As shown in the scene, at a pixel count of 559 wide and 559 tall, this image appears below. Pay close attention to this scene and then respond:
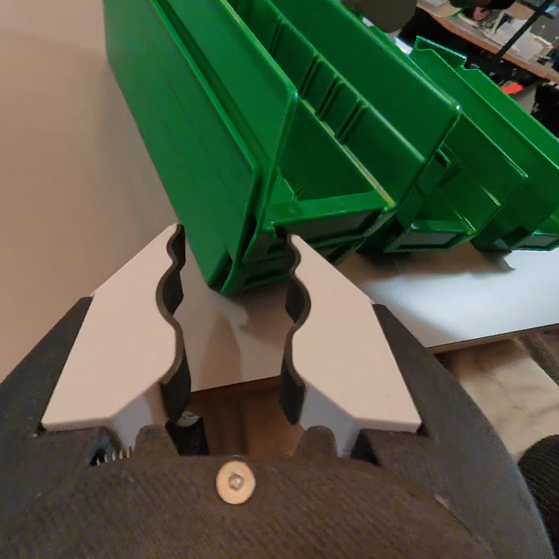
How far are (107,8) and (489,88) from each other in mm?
474

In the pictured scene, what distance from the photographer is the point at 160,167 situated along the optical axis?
219mm

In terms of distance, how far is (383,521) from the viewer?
0.165 feet

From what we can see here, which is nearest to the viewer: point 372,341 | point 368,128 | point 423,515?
point 423,515

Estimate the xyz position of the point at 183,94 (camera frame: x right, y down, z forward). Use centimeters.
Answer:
(-5.1, -9.7, 15.7)

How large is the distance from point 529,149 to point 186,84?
1.152 ft

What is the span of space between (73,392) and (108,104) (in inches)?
10.75

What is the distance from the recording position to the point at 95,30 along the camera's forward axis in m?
0.297

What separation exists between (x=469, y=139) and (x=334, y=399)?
1.025ft

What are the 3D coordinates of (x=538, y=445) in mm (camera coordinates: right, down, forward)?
(232, 150, 336)

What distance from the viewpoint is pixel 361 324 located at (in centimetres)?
8.9

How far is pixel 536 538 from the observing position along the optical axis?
0.181 ft

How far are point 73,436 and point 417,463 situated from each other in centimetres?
6.2

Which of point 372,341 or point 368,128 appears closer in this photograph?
point 372,341

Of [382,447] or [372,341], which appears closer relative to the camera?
[382,447]

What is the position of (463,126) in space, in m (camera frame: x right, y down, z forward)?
(0.159, -0.137, 0.301)

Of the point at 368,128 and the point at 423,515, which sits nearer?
the point at 423,515

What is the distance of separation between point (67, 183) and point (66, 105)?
0.086 m

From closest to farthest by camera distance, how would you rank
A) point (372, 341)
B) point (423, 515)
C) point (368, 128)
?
point (423, 515) → point (372, 341) → point (368, 128)

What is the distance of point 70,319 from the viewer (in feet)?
0.262

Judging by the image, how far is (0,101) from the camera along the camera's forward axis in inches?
7.88

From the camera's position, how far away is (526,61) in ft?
8.364

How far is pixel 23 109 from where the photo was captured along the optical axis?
20.6 centimetres
